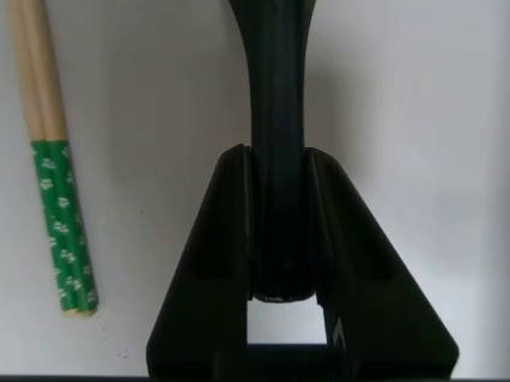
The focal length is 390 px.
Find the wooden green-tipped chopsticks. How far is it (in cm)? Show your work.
Location: (46, 134)
Opposite edges: (28, 138), (66, 131)
Span in pixels = sqrt((66 - 28)^2 + (138 - 131)^2) = 39 px
True span: about 1.6 cm
Distance = focal length * true span / span in pixels = 390 * 1.6 / 39 = 16.0 cm
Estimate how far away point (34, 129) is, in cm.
16.5
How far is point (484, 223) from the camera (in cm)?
17.7
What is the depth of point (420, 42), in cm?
16.2
